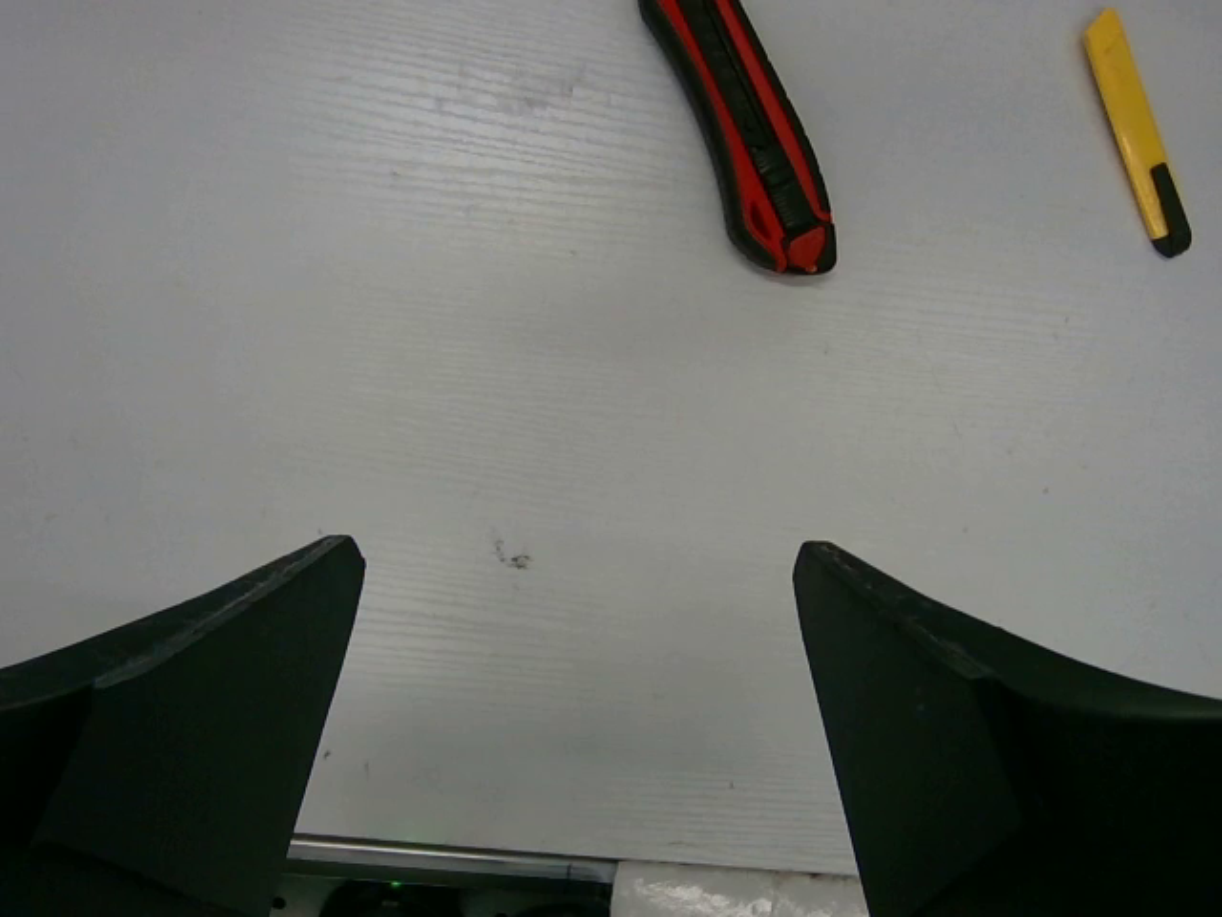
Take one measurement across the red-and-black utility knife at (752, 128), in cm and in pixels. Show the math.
True size ≈ 3.3 cm
Edge pixels: (709, 146), (792, 113)
Size in the image = √((792 − 709)² + (146 − 113)²) = 89 px
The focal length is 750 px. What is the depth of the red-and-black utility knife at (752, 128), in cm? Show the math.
Depth = focal length × true size ÷ size in the image = 750 × 3.3 ÷ 89 = 27.8 cm
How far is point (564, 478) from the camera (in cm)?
31.4
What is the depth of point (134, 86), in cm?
28.3
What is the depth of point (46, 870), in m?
0.070
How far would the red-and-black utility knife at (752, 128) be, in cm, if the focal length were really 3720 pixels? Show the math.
Depth = focal length × true size ÷ size in the image = 3720 × 3.3 ÷ 89 = 137.9 cm
